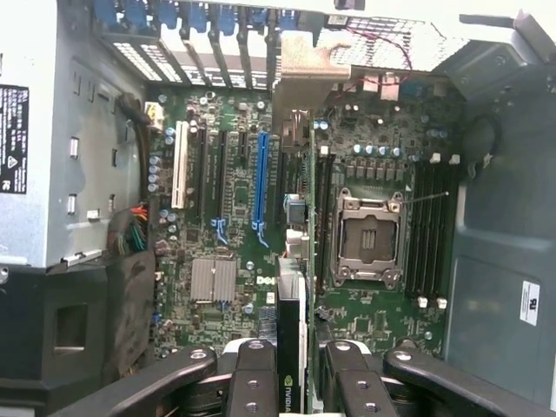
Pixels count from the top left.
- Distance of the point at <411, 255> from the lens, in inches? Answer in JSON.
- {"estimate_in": 14.1}
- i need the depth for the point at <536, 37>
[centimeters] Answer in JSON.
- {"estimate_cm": 21.4}
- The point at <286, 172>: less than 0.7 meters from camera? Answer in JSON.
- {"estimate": true}
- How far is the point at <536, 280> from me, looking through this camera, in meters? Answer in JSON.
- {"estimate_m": 0.247}
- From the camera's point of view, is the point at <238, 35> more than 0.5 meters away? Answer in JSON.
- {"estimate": false}
